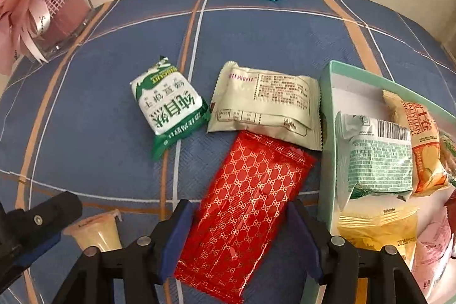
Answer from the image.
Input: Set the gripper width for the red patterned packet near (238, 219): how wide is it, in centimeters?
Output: About 5.0 cm.
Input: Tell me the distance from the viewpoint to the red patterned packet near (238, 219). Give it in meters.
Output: About 0.113 m.
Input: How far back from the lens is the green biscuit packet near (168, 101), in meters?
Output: About 0.123 m.
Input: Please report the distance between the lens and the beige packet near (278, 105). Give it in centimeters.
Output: About 12.6 cm.
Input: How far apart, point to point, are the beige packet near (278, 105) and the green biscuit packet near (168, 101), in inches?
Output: About 3.0 in.
